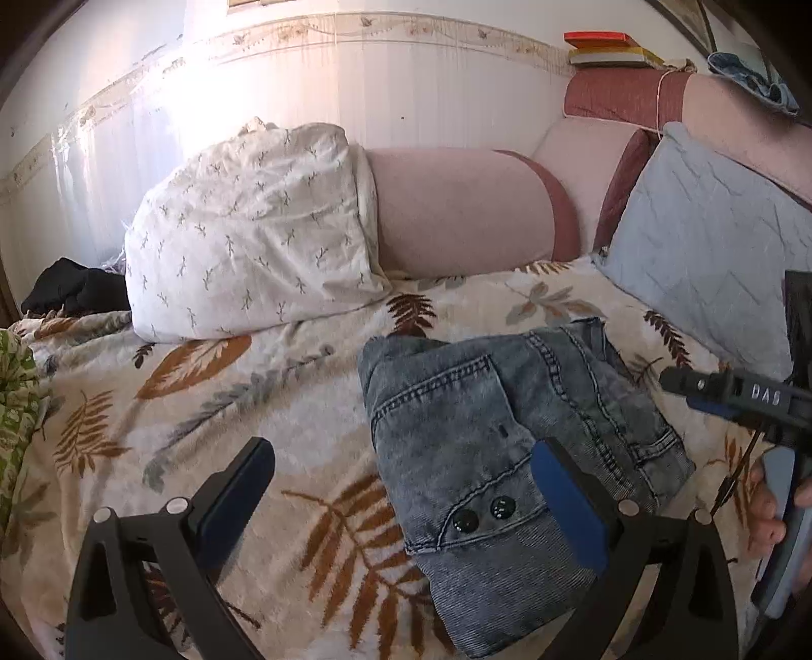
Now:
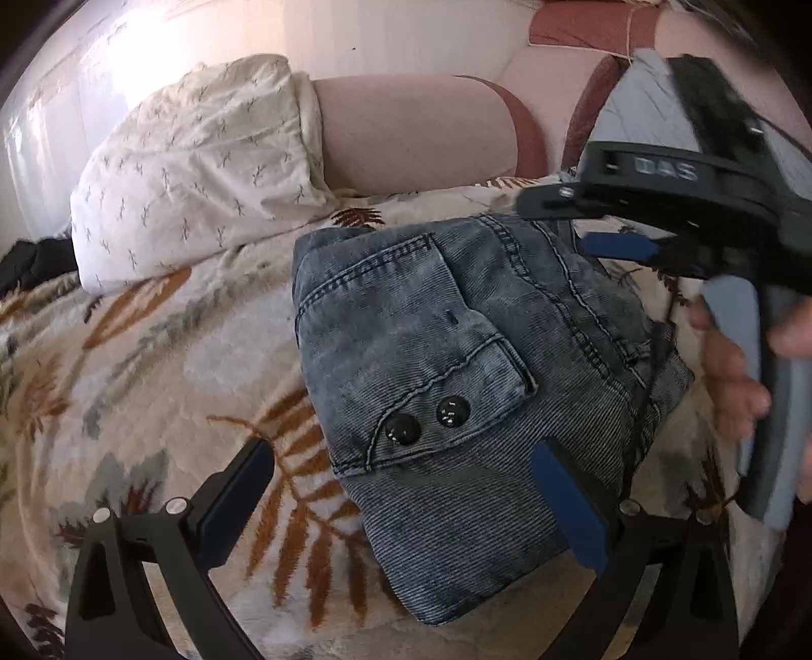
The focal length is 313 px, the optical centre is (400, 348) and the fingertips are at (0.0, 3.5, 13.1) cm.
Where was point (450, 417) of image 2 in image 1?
[500, 512]
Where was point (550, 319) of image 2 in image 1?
[580, 434]
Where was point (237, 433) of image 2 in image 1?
[312, 509]
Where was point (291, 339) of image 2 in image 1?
[359, 430]
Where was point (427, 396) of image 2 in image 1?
[483, 496]
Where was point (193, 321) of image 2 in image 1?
[262, 398]
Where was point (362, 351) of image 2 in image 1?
[432, 456]
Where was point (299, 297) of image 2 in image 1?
[375, 401]
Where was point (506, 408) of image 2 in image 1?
[542, 506]
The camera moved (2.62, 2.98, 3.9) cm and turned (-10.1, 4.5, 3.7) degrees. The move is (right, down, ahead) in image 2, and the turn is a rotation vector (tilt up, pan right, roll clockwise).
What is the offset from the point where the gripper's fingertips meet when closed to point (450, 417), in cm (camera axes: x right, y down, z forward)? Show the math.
In image 1: (500, 512)
Lens distortion: too large to triangulate
Estimated depth ≈ 12.1 cm
Right of the camera = (x - centre x) × depth / focal length = (450 - 400) × 12.1 / 313 = 1.9 cm
Down from the camera = (y - centre y) × depth / focal length = (417 - 348) × 12.1 / 313 = 2.7 cm
From the fingertips = (right, down, depth) - fingertips = (1.9, 2.7, 12.1) - (0.0, 3.5, 13.1) = (1.9, -0.8, -1.0) cm
Between the fingers? yes
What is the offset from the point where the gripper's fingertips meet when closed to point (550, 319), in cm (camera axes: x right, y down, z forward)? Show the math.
In image 1: (580, 434)
Lens distortion: too large to triangulate
Estimated depth ≈ 13.6 cm
Right of the camera ≈ 7.1 cm
Down from the camera ≈ -1.4 cm
From the fingertips = (right, down, depth) - fingertips = (7.1, -1.4, 13.6) - (0.0, 3.5, 13.1) = (7.1, -4.9, 0.5) cm
Between the fingers? no
